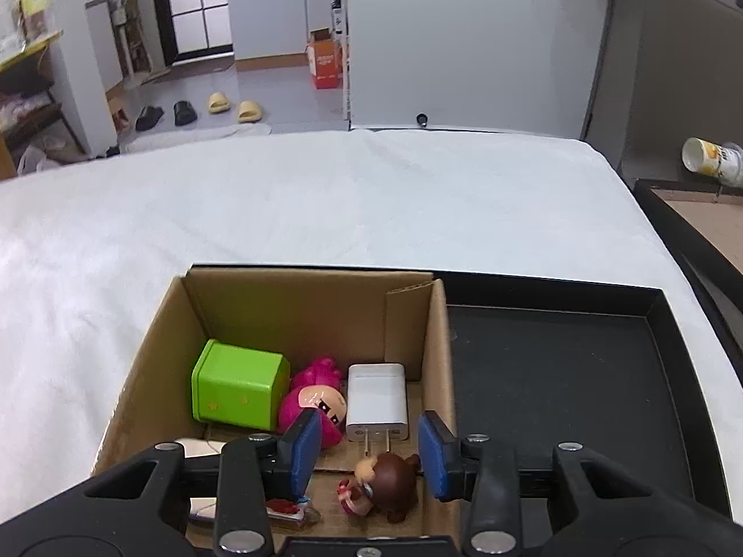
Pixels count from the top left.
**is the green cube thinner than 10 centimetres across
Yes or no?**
Yes

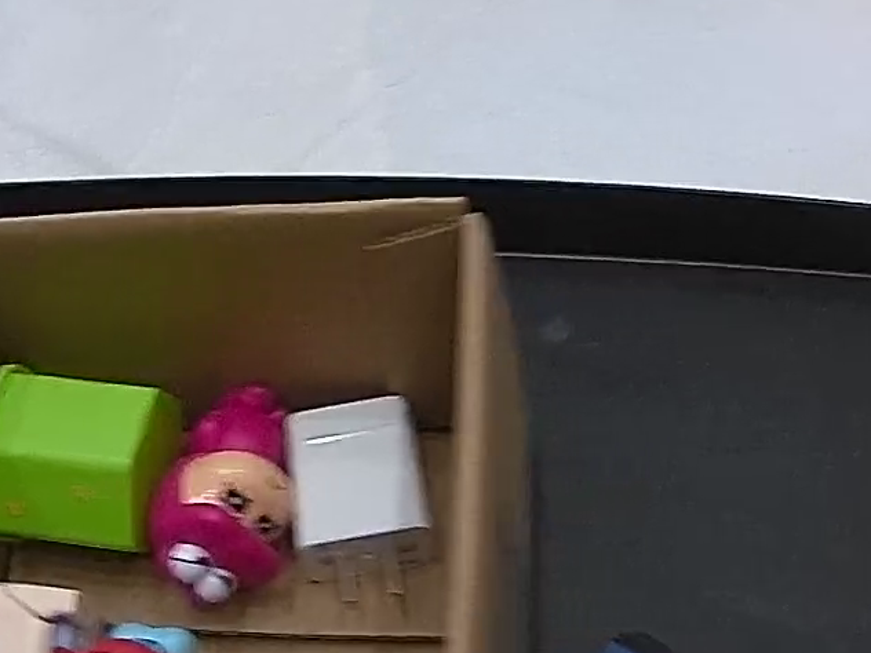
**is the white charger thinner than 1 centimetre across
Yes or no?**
No

